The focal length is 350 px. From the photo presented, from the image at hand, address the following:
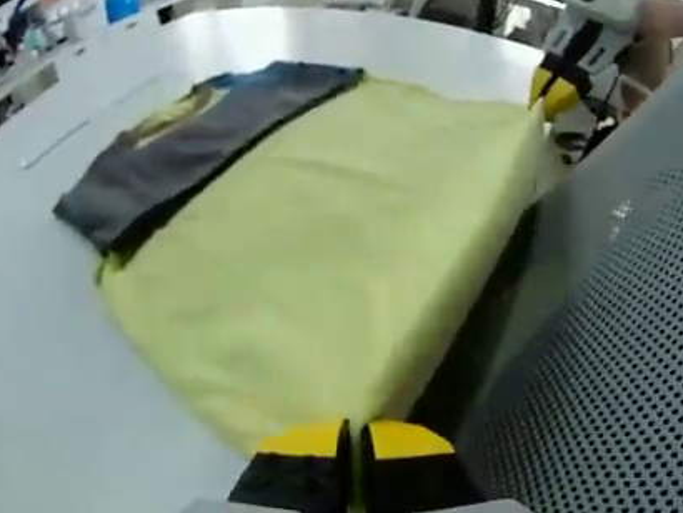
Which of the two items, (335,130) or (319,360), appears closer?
(319,360)

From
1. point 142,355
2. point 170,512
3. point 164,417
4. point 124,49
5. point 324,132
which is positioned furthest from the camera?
point 124,49

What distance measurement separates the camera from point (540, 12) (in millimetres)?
1309

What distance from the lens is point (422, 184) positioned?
238mm

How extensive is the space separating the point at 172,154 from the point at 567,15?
0.408m

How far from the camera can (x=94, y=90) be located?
20.54 inches

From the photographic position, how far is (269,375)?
0.148 meters

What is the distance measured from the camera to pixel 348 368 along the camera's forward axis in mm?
141

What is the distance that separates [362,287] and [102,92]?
2.128 ft

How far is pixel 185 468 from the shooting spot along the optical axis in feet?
0.437

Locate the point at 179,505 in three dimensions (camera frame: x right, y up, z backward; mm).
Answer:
(-77, -114, -121)

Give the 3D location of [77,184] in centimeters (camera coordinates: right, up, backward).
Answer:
(-26.8, 7.6, -28.1)

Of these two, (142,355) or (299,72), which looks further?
(299,72)

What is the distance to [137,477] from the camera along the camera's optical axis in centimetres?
12.8

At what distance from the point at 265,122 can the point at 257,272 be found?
18.1cm

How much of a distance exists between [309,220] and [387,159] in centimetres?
8.7

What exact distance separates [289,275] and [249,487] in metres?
0.130

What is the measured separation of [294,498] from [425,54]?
53.7 centimetres

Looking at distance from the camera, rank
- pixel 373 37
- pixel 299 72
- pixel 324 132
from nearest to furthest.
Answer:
pixel 324 132 → pixel 299 72 → pixel 373 37

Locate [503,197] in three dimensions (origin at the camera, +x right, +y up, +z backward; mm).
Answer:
(98, 37, -197)

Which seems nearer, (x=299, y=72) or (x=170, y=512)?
(x=170, y=512)

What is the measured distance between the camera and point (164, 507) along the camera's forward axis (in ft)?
0.393

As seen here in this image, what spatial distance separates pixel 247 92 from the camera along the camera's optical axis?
0.362 metres
